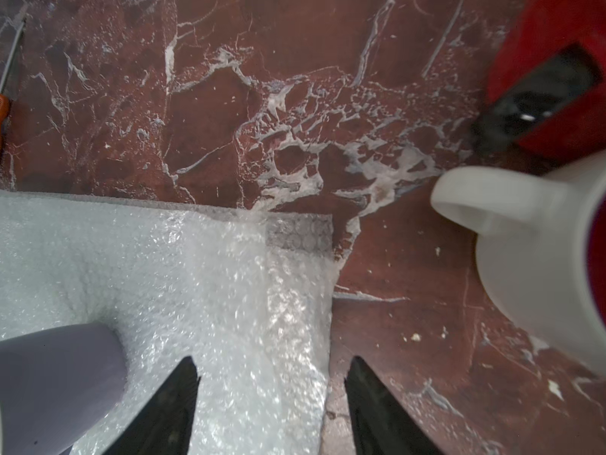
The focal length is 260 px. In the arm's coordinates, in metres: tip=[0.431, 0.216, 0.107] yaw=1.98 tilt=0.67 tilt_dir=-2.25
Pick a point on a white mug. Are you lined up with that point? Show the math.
White mug: at (535, 218)
Where the gripper would land if lowered straight down: (310, 324)
Gap right in the picture ~ 0.089 m
Gap up in the picture ~ 0.052 m
Picture right, in the arm's axes = (cos(yaw), sin(yaw)) = (cos(1.98), sin(1.98)) = (-0.398, 0.917)
Picture up, in the arm's axes = (-sin(yaw), cos(yaw)) = (-0.917, -0.398)
Move = gap right * picture right + gap up * picture up = 0.089 * (-0.398, 0.917) + 0.052 * (-0.917, -0.398) = (-0.083, 0.061) m
New position = tip + move = (0.431, 0.216) + (-0.083, 0.061) = (0.348, 0.277) m
Distance to move = sqrt((-0.083)**2 + 0.061**2) = 0.103 m
Lined up (within 0.02 m)? 0.103 >= 0.02, so no
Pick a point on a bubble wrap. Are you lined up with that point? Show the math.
Bubble wrap: at (113, 247)
Where the gripper would land if lowered straight down: (310, 324)
Gap right in the picture ~ -0.184 m
Gap up in the picture ~ 0.046 m
Picture right, in the arm's axes = (cos(yaw), sin(yaw)) = (cos(1.98), sin(1.98)) = (-0.398, 0.917)
Picture up, in the arm's axes = (-sin(yaw), cos(yaw)) = (-0.917, -0.398)
Move = gap right * picture right + gap up * picture up = -0.184 * (-0.398, 0.917) + 0.046 * (-0.917, -0.398) = (0.031, -0.187) m
New position = tip + move = (0.431, 0.216) + (0.031, -0.187) = (0.462, 0.029) m
Distance to move = sqrt(0.031**2 + (-0.187)**2) = 0.190 m
Lined up (within 0.02 m)? 0.190 >= 0.02, so no
